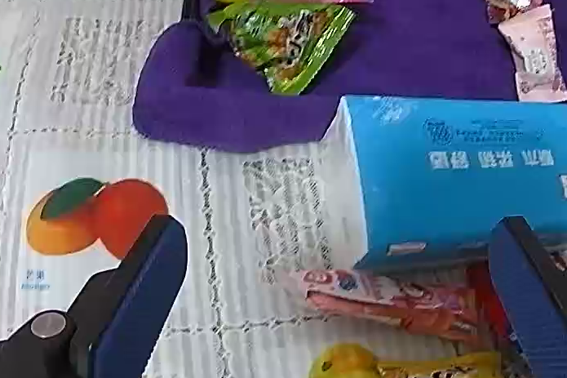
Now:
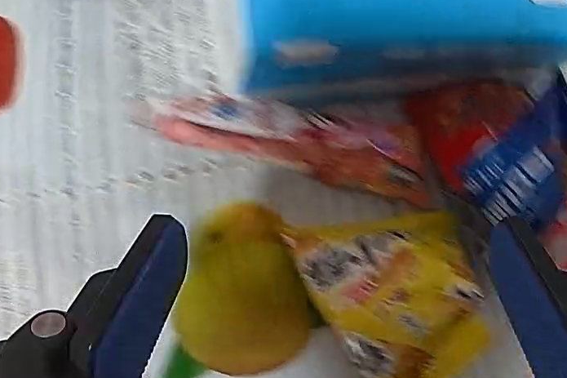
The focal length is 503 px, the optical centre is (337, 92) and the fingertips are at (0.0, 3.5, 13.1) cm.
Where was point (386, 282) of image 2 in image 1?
out of view
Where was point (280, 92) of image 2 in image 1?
[381, 268]
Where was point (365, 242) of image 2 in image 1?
[438, 374]
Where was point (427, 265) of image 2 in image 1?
out of view
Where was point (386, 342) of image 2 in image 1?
out of view
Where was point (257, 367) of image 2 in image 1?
out of view
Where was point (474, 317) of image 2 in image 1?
out of view
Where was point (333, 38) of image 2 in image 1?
[424, 237]
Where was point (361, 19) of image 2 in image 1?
[444, 222]
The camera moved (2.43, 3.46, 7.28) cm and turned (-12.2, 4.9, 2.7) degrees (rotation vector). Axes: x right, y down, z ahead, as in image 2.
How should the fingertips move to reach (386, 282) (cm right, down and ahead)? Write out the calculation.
In image 1: out of view, so can't triangulate
Estimated depth: about 14.5 cm
Right of the camera: about 1.5 cm
Down from the camera: about 5.8 cm
Offset = (right, down, depth) - fingertips = (1.5, 5.8, 14.5) - (0.0, 3.5, 13.1) = (1.5, 2.3, 1.4) cm
Between the fingers? no
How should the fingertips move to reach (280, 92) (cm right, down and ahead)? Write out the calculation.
In image 1: (381, 268)
Lens distortion: small
Without the rotation = (381, 268) rotated by (12.2, -4.9, -2.7) degrees = (342, 153)
Parallax in x = 342 - 280 = 62 px
Pixels from centre = 342 - 337 = 5 px
Depth = (focal length * move right - pixels from centre * move ahead) / parallax = (503 * 2.43 - 5 * 7.28) / 62 = (1222.29 - 36.4) / 62 = 1185.89 / 62 = 19.1 cm
Right of the camera = (x - centre x) * depth / focal length = (280 - 337) * 19.1 / 503 = -2.2 cm
Down from the camera = (y - centre y) * depth / focal length = (92 - 92) * 19.1 / 503 = 0.0 cm
Offset = (right, down, depth) - fingertips = (-2.2, 0.0, 19.1) - (0.0, 3.5, 13.1) = (-2.2, -3.5, 6.0) cm
Between the fingers? no
